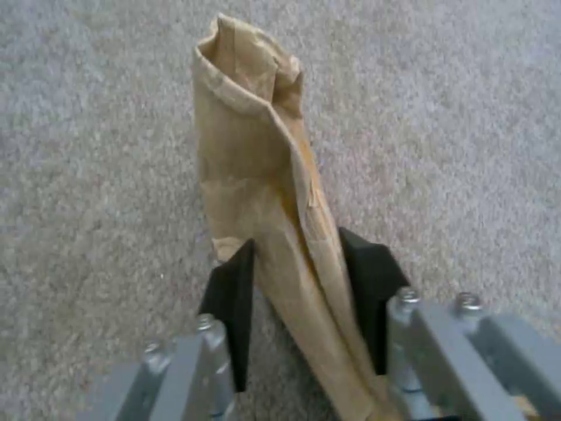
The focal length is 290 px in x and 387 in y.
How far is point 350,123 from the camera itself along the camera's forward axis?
0.590ft

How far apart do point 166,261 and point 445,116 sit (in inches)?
7.95

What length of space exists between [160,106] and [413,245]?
0.482ft

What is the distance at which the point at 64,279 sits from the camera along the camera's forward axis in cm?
10.8

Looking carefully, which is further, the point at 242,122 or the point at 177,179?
the point at 177,179

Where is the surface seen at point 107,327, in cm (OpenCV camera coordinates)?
(-6.5, 3.4, 10.7)

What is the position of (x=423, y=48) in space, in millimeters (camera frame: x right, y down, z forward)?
(117, -97, 232)

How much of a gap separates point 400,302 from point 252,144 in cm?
5.9

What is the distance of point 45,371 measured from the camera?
0.320 feet

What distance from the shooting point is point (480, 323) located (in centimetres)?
7.0

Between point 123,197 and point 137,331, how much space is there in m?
0.04

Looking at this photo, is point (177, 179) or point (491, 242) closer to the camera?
point (177, 179)

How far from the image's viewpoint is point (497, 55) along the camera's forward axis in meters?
0.26

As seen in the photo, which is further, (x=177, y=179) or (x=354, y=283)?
(x=177, y=179)

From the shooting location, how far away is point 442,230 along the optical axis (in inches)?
6.69

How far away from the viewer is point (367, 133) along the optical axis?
18.1cm

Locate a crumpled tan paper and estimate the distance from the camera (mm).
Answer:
(256,158), 101 mm

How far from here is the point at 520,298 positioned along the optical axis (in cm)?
16.8
